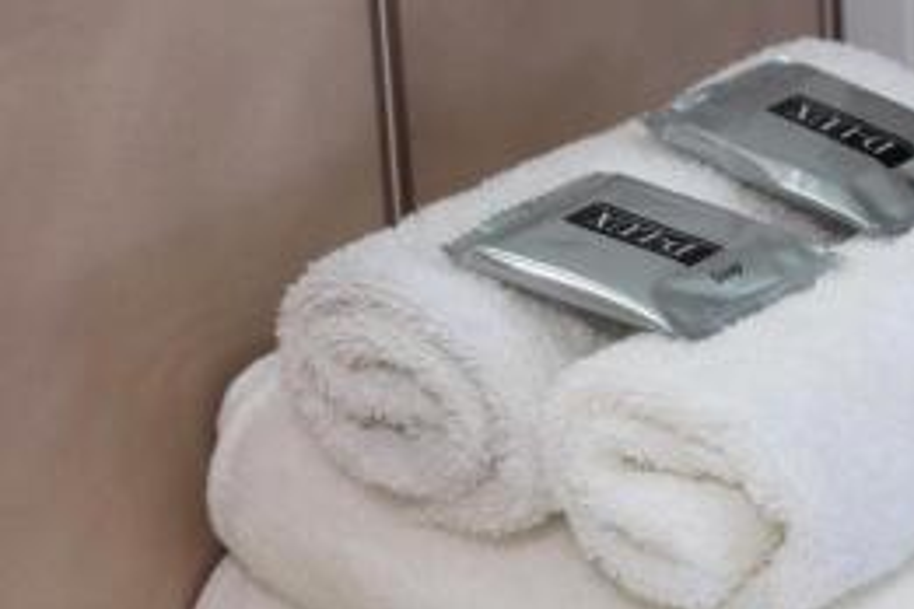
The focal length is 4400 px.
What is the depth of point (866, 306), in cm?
125.8
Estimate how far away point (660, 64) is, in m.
1.520
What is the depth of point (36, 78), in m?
1.292
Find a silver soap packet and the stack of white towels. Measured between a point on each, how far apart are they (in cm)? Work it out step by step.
Silver soap packet: pixel (642, 257), depth ≈ 128.9 cm
Stack of white towels: pixel (786, 516), depth ≈ 120.6 cm
Gap across the image ≈ 8.7 cm
Depth gap = 128.9 − 120.6 = 8.3 cm
Distance = √(gap across the image² + depth gap²) = √(8.7² + 8.3²) = 12.0 cm
